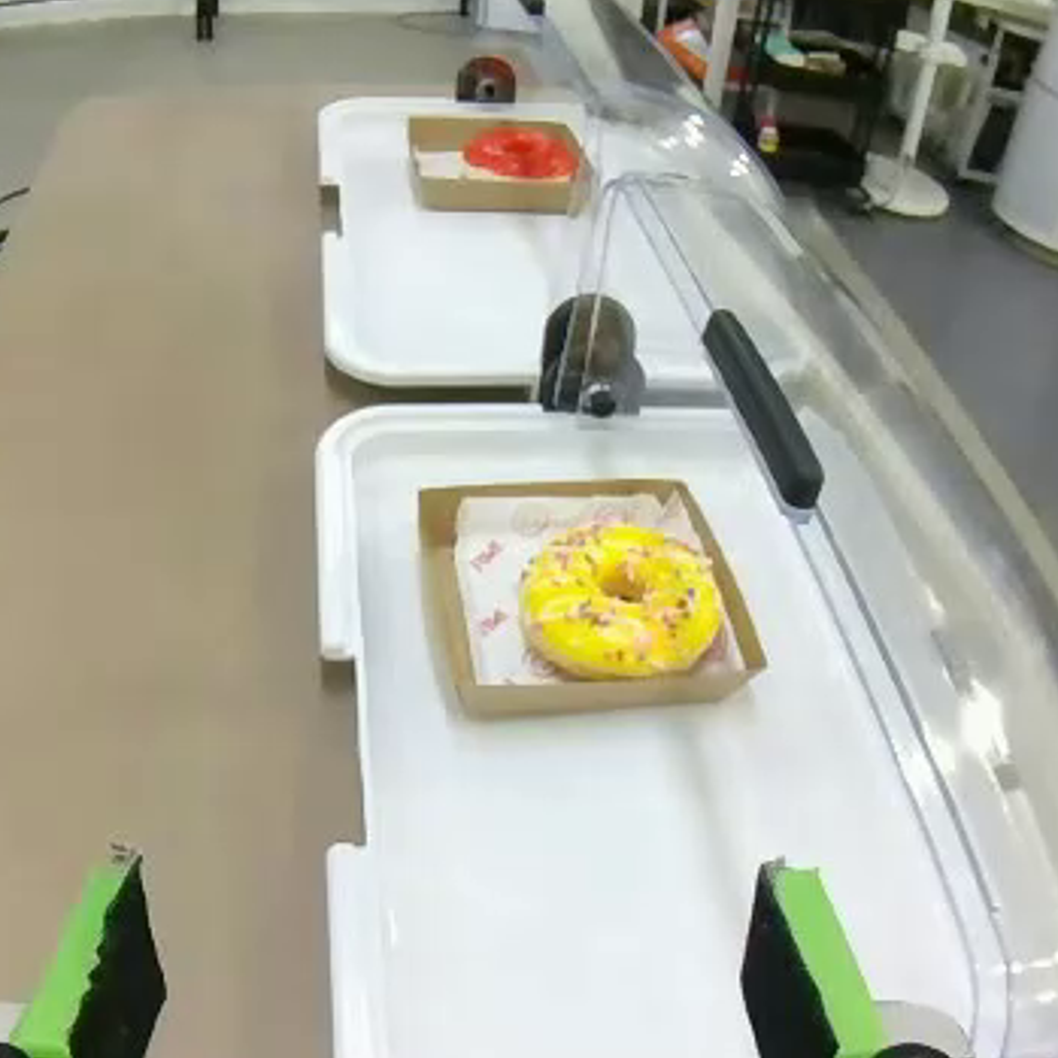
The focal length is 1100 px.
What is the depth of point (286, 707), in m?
0.488
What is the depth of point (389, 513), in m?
0.565
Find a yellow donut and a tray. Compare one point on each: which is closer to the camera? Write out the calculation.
Yellow donut: at (616, 601), depth ~ 48.7 cm
Tray: at (441, 298), depth ~ 72.5 cm
Comparison: 48.7 < 72.5
Closer to the camera: yellow donut
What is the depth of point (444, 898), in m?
0.416
